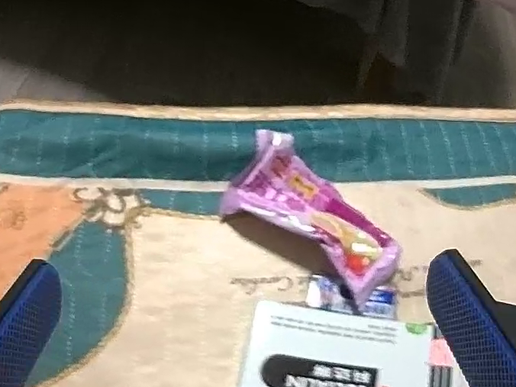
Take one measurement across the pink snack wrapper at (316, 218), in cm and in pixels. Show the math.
Physical size ≈ 11.1 cm
Endpoints: (247, 169), (393, 273)
Size in the image = √((393 - 247)² + (273 - 169)²) = 179 px
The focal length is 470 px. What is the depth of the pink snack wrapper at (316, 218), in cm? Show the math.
Distance from the camera = focal length · physical size / size in the image = 470 · 11.1 / 179 = 29.1 cm
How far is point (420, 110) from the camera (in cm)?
36.6
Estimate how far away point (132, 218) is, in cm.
28.8
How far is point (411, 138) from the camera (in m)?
0.348
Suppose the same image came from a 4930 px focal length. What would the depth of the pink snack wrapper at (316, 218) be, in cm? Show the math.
Distance from the camera = focal length · physical size / size in the image = 4930 · 11.1 / 179 = 305.7 cm
